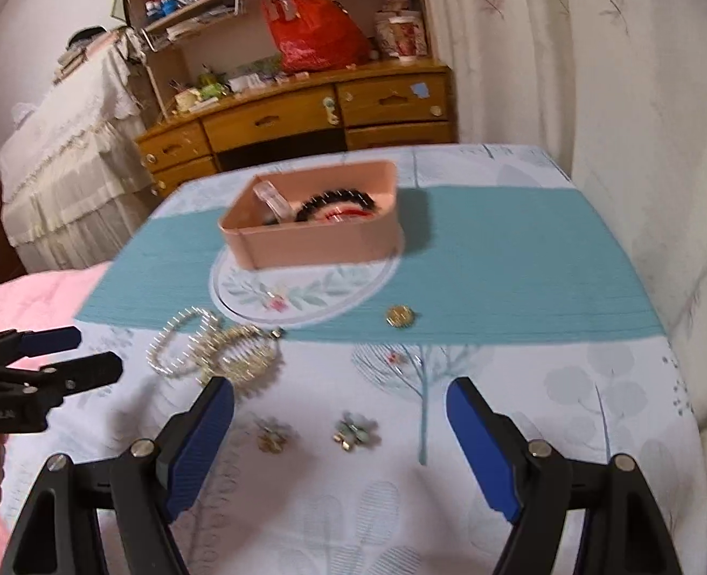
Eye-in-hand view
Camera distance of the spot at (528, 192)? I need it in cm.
Roughly 34.6 cm.
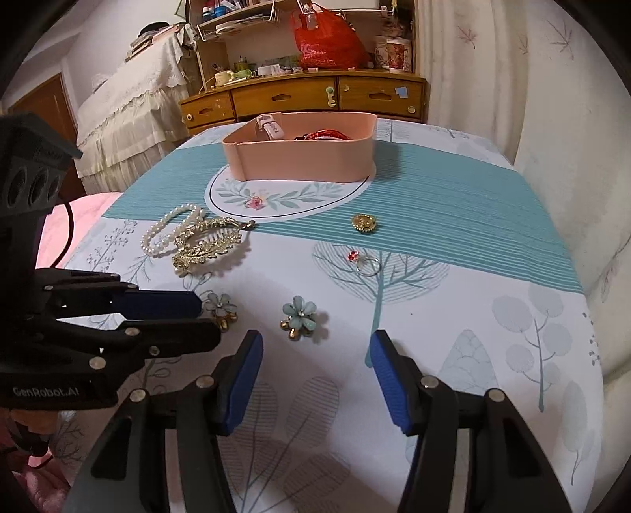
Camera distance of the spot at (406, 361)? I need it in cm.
Roughly 9.1 cm.
